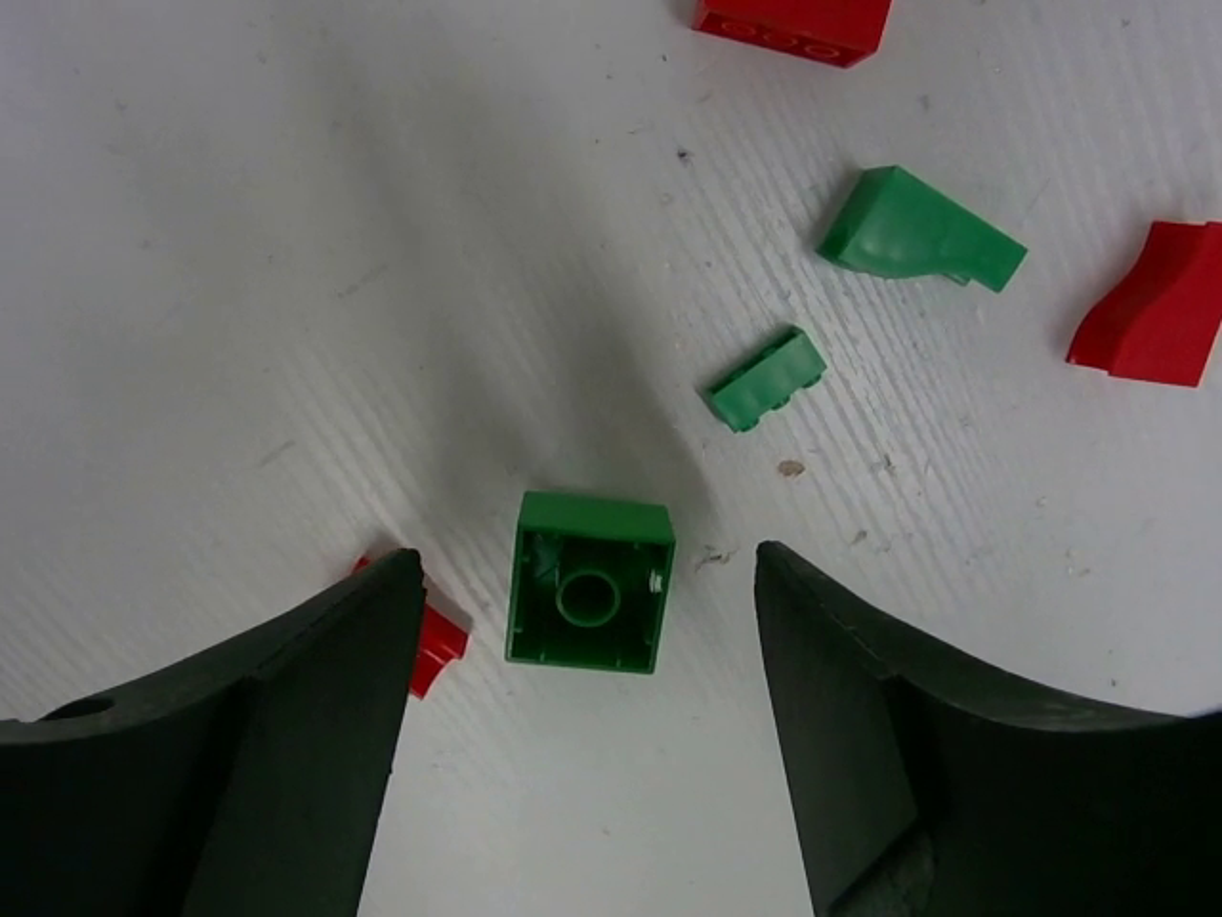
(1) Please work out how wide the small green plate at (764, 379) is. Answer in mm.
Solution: About 12 millimeters.
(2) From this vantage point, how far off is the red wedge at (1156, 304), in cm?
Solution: I'd say 14.8 centimeters.
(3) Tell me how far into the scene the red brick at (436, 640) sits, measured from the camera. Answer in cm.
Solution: About 17.4 centimeters.
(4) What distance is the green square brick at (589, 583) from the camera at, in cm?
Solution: Looks like 16.2 centimeters.
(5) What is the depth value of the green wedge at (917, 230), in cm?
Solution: About 14.1 centimeters from the camera.
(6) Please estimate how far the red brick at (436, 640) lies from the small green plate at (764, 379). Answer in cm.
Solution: They're about 9.5 centimeters apart.
